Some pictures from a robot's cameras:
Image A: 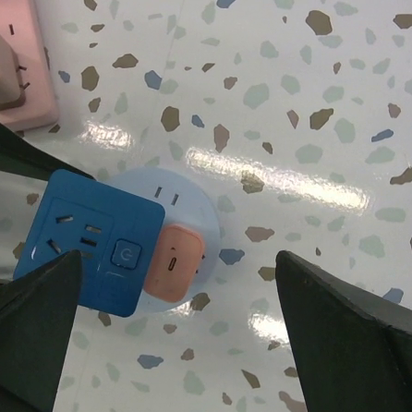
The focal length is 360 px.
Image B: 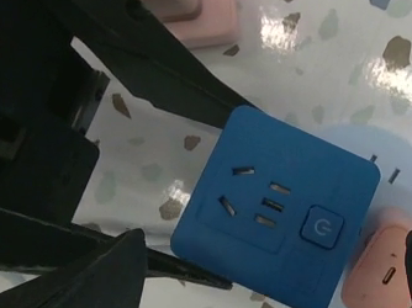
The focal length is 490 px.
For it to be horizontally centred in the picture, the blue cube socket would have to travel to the left.
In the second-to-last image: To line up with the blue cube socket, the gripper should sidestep left.
